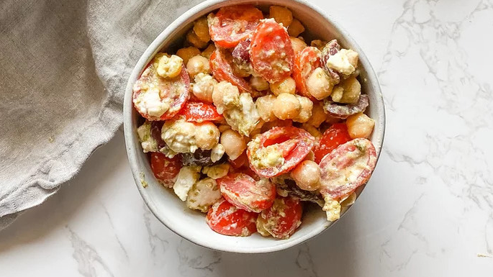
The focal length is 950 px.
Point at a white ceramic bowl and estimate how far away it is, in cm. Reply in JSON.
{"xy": [167, 198], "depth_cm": 44.6}
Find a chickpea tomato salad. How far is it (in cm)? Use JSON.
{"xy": [255, 121], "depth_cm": 42.9}
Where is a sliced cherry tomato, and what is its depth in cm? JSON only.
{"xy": [345, 173], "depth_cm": 42.6}
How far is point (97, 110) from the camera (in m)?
0.478
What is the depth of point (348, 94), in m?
0.426
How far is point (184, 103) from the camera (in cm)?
43.0
